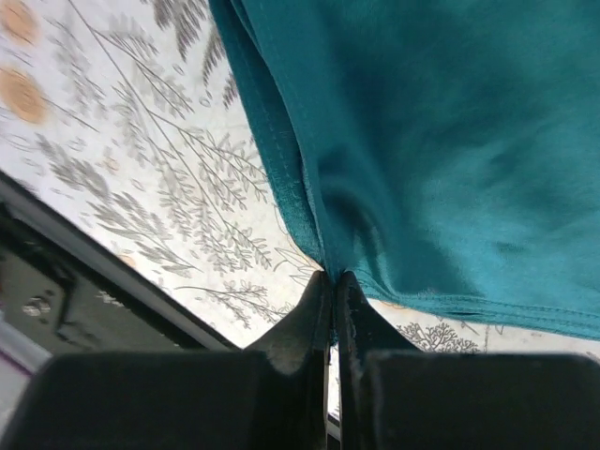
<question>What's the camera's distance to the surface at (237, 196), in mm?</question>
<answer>About 201 mm</answer>
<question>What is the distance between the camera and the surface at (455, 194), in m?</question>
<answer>About 0.153 m</answer>
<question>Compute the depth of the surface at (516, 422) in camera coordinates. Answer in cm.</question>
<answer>About 2.8 cm</answer>
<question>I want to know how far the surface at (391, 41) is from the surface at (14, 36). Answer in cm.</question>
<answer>About 18.1 cm</answer>
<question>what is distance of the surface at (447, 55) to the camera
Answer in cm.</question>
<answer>About 13.3 cm</answer>
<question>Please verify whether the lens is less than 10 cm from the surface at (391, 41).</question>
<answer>No</answer>
